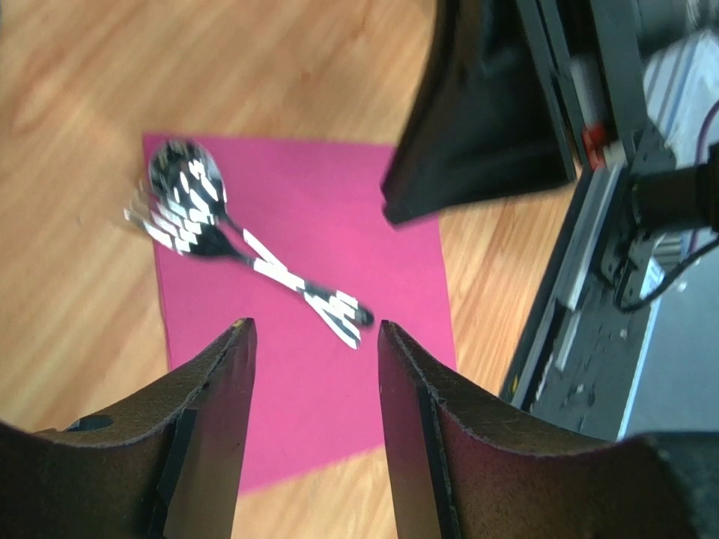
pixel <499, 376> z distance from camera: 39.0 cm.
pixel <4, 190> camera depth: 20.9 cm.
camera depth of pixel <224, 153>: 27.2 cm.
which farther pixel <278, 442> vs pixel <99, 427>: Pixel <278, 442>.
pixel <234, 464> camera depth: 10.8 cm.
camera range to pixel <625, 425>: 47.2 cm.
